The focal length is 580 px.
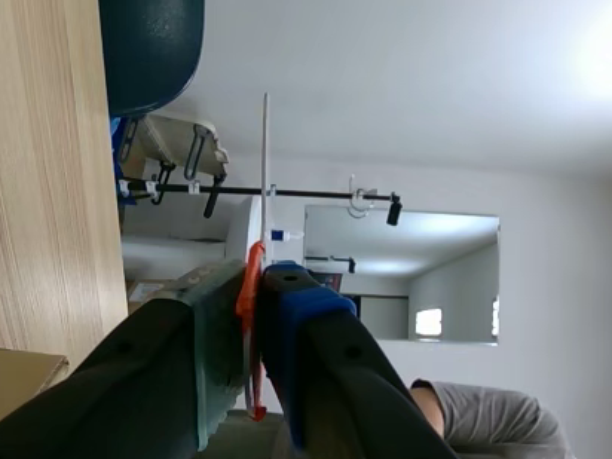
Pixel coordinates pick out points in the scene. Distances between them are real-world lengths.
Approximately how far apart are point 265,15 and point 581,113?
1160mm

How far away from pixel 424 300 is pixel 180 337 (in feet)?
10.055

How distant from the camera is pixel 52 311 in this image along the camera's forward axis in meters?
0.421

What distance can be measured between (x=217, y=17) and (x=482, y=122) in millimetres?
1052

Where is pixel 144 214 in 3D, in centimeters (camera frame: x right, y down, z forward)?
(-67.3, -6.0, 244.3)

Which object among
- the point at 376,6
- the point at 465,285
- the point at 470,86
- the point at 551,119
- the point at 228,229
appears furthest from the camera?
the point at 465,285

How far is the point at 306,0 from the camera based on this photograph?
152.4 cm

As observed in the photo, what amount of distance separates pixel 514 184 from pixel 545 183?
141mm

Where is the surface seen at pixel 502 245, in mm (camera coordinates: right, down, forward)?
(872, 74, 2569)

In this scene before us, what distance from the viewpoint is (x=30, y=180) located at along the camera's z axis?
0.380m

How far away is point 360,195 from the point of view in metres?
1.905

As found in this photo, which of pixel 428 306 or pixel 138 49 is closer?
pixel 138 49

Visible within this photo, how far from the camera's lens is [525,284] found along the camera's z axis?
254.4cm

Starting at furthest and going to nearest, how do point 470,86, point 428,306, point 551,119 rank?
point 428,306 → point 551,119 → point 470,86

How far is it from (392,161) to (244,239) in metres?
0.781

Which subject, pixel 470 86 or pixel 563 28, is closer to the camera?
pixel 563 28

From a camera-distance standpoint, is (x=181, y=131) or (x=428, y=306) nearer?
(x=181, y=131)

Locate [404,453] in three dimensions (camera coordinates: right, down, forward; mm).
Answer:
(11, 26, 65)

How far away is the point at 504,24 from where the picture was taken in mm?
1565

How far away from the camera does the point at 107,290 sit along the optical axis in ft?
1.778

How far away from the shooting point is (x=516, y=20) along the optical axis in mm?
1540

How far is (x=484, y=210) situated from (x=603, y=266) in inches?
22.90

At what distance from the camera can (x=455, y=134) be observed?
89.21 inches
